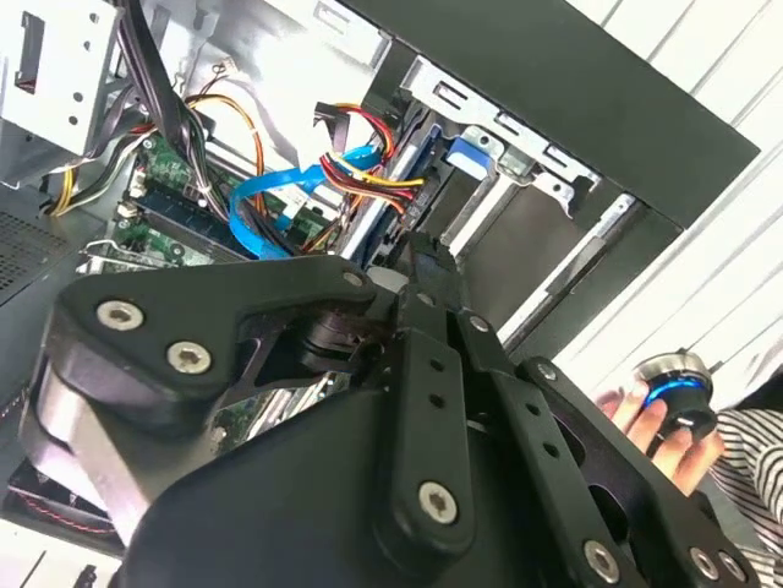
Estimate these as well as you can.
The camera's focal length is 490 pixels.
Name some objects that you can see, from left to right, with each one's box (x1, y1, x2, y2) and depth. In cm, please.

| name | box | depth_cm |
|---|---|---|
| silver metal bracket | [0, 0, 119, 154] | 17.5 |
| black cable bundle | [70, 136, 137, 207] | 34.9 |
| black cable bundle | [88, 85, 138, 159] | 25.6 |
| green circuit board | [111, 218, 213, 267] | 37.7 |
| black cable bundle | [114, 0, 228, 222] | 23.1 |
| green circuit board | [139, 135, 328, 245] | 34.7 |
| blue flat cable | [229, 146, 380, 260] | 26.5 |
| black cable bundle | [240, 200, 302, 256] | 30.1 |
| silver metal bracket | [265, 0, 392, 67] | 15.8 |
| silver metal bracket | [401, 56, 601, 185] | 16.7 |
| silver metal bracket | [461, 125, 505, 162] | 18.7 |
| silver metal bracket | [498, 194, 636, 345] | 19.6 |
| silver metal bracket | [532, 172, 575, 218] | 19.4 |

